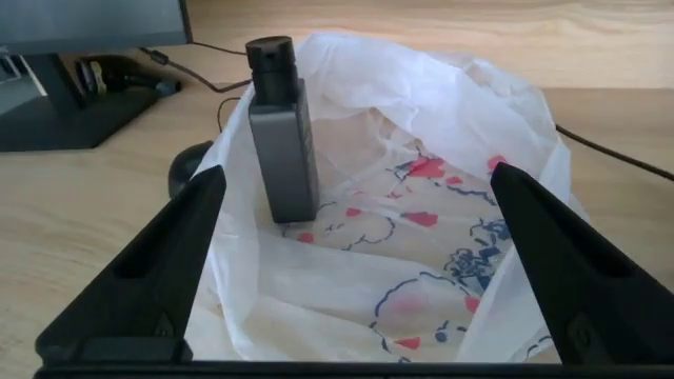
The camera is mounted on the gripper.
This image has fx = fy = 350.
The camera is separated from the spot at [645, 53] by 434mm.
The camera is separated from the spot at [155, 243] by 85mm.
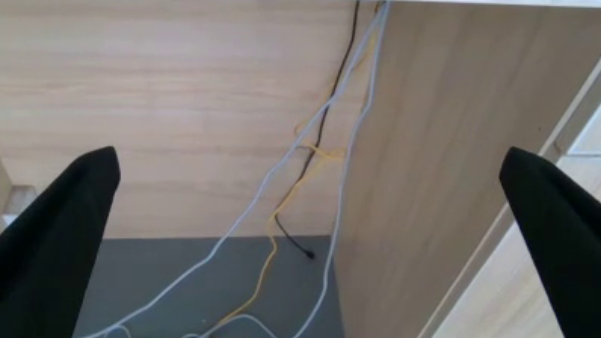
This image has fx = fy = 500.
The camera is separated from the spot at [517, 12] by 501mm.
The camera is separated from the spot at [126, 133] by 1033mm.
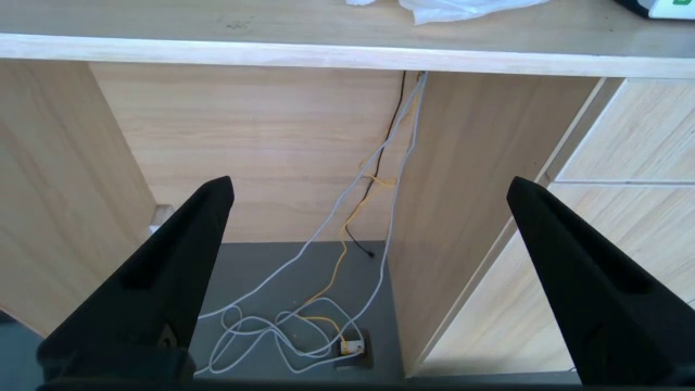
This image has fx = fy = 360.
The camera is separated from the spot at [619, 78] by 315mm.
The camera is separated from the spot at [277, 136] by 968mm.
